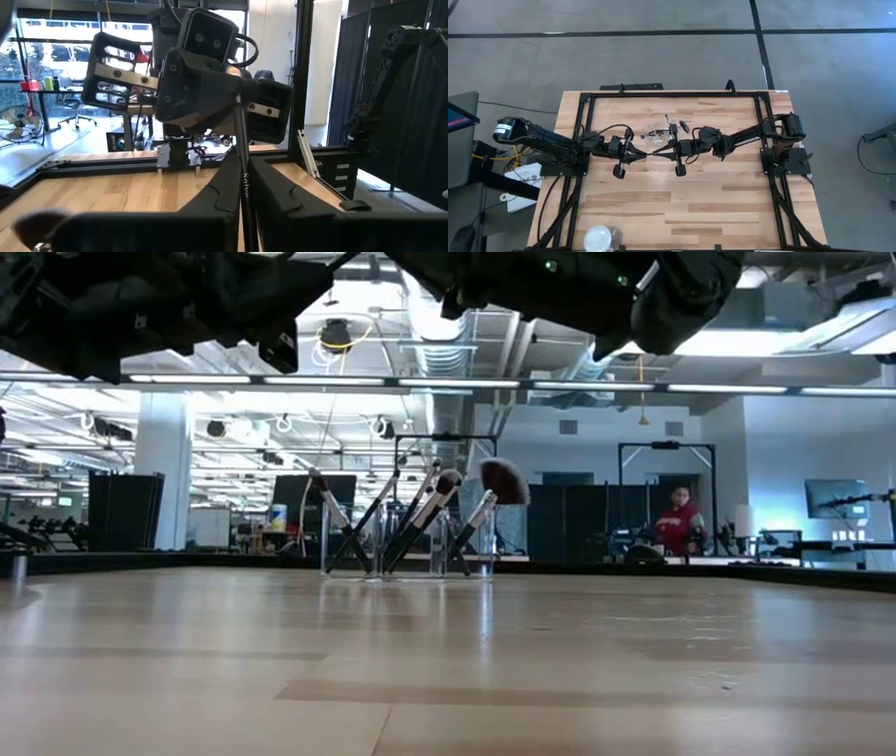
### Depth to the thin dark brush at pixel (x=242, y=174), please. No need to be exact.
9 cm.

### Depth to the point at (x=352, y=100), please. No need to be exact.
269 cm.

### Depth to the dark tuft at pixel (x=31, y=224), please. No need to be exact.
24 cm.

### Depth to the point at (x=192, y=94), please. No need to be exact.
15 cm.

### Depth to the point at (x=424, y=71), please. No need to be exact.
189 cm.

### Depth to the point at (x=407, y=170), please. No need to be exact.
208 cm.

